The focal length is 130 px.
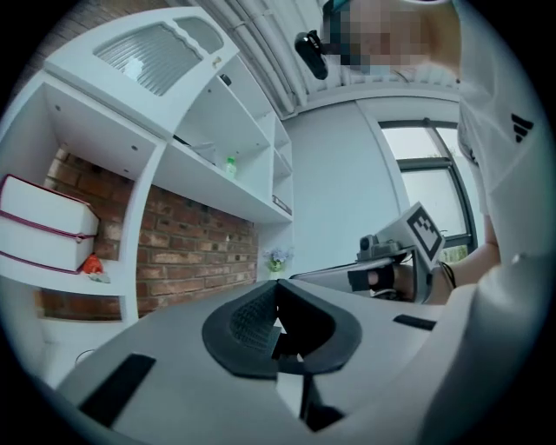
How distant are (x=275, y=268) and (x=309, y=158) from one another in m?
1.04

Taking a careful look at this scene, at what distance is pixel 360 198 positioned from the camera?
90.0cm

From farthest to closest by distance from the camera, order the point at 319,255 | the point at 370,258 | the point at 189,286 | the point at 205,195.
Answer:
the point at 319,255 > the point at 189,286 > the point at 205,195 > the point at 370,258

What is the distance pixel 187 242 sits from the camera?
0.48 metres

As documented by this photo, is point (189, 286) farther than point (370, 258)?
Yes

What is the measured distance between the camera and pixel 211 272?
57.5 centimetres

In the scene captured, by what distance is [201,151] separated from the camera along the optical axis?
0.803 ft

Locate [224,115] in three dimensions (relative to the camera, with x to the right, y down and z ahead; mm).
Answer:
(-201, -407, 422)

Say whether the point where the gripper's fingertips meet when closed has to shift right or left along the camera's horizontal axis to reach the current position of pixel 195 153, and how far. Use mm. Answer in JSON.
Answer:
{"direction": "left", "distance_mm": 180}

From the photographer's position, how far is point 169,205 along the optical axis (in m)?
0.43

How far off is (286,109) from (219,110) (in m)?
1.14

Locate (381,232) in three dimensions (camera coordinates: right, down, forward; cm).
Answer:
(13.9, 1.9, 14.3)

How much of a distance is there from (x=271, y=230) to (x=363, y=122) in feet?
4.72

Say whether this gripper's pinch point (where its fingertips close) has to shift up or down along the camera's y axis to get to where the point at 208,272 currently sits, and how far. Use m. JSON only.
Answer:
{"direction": "down", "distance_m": 0.207}

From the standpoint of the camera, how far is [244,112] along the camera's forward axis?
420 mm

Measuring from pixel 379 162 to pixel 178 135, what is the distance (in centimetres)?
135.8

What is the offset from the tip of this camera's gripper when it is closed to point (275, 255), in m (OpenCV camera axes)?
(-0.005, 0.145, 0.555)

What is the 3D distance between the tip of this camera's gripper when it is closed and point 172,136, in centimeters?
28.5

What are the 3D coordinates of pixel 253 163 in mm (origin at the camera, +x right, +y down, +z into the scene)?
(-108, -265, 612)

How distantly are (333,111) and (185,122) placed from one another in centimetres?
156.8

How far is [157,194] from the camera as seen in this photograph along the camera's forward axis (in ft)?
1.26

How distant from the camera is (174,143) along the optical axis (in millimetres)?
193

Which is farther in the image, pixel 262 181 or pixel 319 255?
pixel 319 255

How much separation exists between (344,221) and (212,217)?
2.907 ft

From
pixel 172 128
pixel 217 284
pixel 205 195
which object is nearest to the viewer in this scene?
pixel 172 128

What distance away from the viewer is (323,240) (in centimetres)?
95.1

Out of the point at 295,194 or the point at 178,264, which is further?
the point at 295,194
